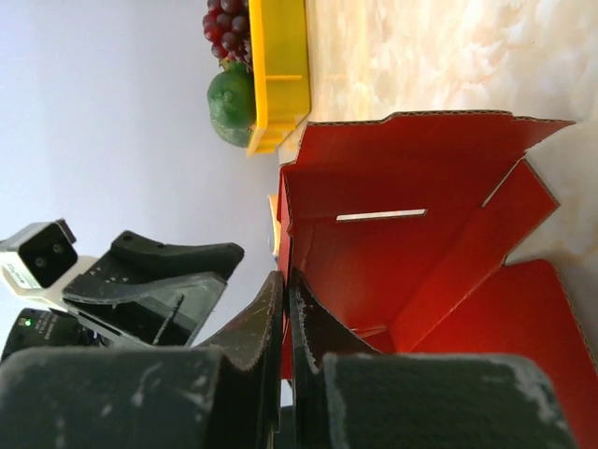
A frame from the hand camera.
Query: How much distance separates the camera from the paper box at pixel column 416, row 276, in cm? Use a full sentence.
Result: From where the picture was taken, the paper box at pixel column 416, row 276 is about 17.8 cm away.
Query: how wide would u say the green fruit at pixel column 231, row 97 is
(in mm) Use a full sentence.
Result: The breadth of the green fruit at pixel column 231, row 97 is about 53 mm.
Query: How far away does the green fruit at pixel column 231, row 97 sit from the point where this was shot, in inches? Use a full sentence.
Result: The green fruit at pixel column 231, row 97 sits 15.4 in from the camera.
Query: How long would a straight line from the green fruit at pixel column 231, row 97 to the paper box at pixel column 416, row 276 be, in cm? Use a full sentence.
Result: The green fruit at pixel column 231, row 97 and the paper box at pixel column 416, row 276 are 29.8 cm apart.
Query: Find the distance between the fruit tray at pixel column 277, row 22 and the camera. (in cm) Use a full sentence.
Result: Seen from the camera, the fruit tray at pixel column 277, row 22 lies at a depth of 39.1 cm.
